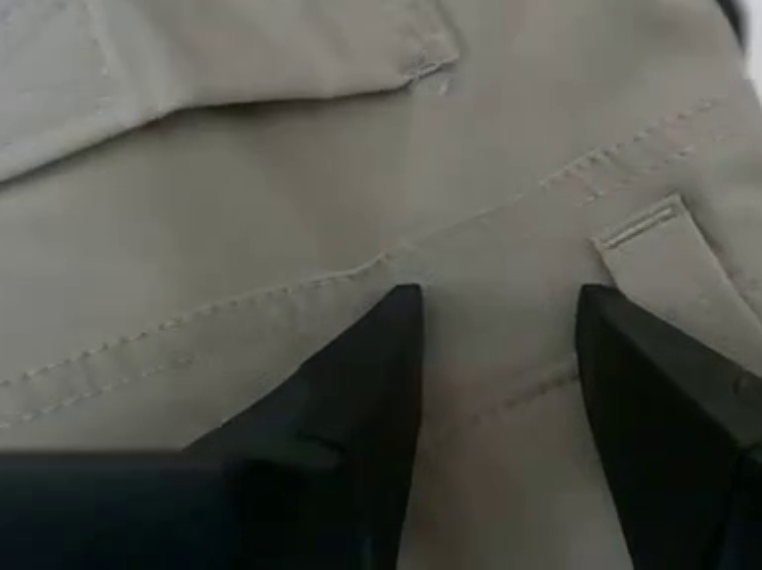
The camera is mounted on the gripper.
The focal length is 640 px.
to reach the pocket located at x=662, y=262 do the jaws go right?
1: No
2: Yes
2: Yes

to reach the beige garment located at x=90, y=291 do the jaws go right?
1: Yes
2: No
2: No

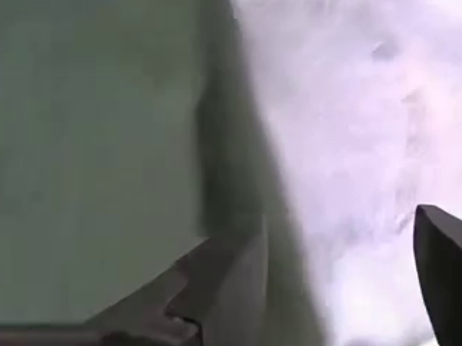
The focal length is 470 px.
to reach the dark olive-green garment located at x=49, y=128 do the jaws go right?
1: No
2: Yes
1: No

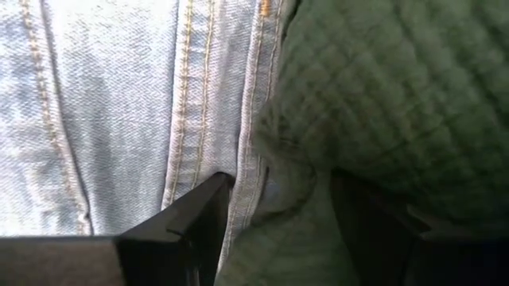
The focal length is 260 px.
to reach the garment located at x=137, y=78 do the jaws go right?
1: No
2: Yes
1: No

